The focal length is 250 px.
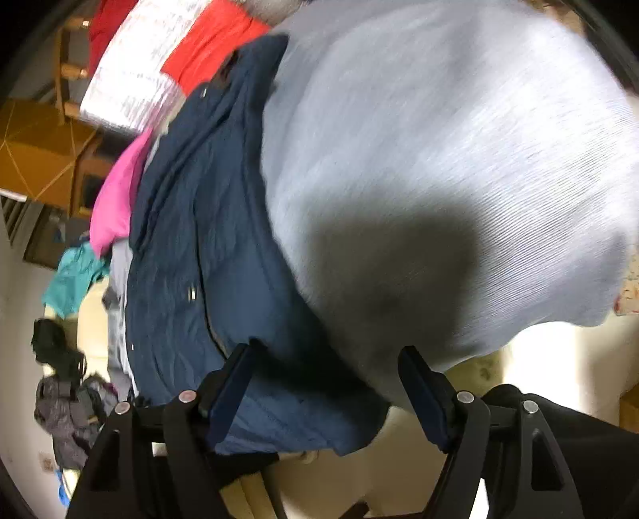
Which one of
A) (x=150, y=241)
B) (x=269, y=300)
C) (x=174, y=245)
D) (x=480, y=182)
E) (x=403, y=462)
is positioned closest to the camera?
(x=480, y=182)

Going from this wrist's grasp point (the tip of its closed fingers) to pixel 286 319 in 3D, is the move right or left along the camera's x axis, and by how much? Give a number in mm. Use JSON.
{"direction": "left", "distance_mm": 22}

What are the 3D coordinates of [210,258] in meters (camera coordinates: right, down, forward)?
(-0.084, -0.016, 0.167)

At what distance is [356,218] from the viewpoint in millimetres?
113

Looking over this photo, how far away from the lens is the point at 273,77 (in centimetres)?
21.0

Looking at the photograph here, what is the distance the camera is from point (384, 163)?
9.9 centimetres

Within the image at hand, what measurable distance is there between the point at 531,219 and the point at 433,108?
63 mm

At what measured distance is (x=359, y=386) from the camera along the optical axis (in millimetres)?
143

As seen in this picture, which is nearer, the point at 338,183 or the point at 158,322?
the point at 338,183

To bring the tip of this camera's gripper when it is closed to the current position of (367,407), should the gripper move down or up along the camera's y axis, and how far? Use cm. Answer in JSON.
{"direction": "down", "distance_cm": 4.7}

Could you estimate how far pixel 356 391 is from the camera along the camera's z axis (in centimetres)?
14.2

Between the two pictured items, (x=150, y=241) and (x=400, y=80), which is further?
(x=150, y=241)

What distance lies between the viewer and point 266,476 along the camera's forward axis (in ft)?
2.19

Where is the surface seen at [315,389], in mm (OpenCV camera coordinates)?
(-5, 66, 139)

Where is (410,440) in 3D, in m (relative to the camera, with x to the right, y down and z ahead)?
(0.212, 0.394, 0.485)

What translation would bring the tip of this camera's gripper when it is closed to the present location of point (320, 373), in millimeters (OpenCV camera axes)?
(-3, 18, 9)

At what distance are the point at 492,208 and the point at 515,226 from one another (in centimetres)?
1.2

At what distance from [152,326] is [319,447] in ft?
0.77

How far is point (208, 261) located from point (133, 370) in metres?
0.35

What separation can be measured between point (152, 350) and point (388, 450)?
0.57 m

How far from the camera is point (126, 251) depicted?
2.237 ft

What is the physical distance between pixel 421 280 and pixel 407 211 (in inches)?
1.24

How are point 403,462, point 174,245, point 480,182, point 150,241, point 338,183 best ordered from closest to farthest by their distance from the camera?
point 480,182, point 338,183, point 174,245, point 150,241, point 403,462

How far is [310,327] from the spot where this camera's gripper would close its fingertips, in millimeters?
14

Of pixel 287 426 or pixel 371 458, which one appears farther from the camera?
pixel 371 458

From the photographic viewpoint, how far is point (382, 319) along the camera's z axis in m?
0.12

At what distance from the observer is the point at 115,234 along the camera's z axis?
0.56m
